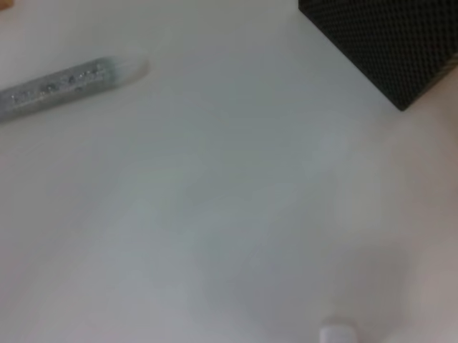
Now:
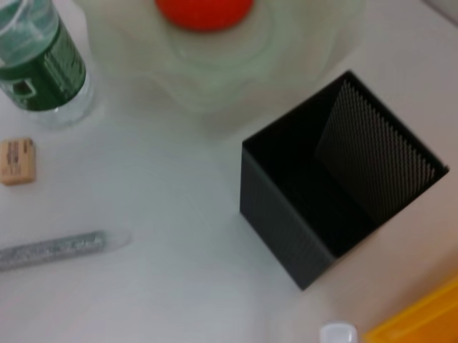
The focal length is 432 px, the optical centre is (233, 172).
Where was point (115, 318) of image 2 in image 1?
[143, 170]
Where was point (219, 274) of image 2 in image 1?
[276, 101]
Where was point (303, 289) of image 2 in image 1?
[403, 108]
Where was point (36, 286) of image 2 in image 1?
[39, 141]
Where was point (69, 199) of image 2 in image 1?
[59, 23]
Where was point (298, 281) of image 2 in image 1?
[396, 97]
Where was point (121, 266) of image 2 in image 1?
[141, 105]
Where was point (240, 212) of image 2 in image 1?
[300, 9]
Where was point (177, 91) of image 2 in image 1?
out of view
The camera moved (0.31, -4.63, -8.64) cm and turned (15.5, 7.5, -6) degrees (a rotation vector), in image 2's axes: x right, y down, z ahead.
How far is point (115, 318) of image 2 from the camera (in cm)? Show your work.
Match in image 1: (143, 170)
Lens distortion: small
Corrected for the turn = (143, 170) rotated by (-15.5, -7.5, 6) degrees = (72, 278)
Disparity in x = 72 - 115 = -43 px
Pixels from centre = 72 - 233 = -161 px
Depth = (focal length * move right - pixels from centre * move ahead) / disparity = (432 * 0.31 - (-161) * (-8.64)) / (-43) = (133.92 - 1391.04) / (-43) = -1257.12 / (-43) = 29.2 cm
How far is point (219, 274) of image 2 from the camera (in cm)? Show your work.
Match in image 1: (276, 101)
Lens distortion: small
Corrected for the turn = (276, 101) rotated by (-15.5, -7.5, 6) degrees = (220, 221)
Disparity in y = 221 - 274 = -53 px
Pixels from centre = 221 - 172 = 49 px
Depth = (focal length * move down - pixels from centre * move ahead) / disparity = (432 * (-4.63) - 49 * (-8.64)) / (-53) = (-2000.16 - (-423.36)) / (-53) = -1576.8 / (-53) = 29.8 cm
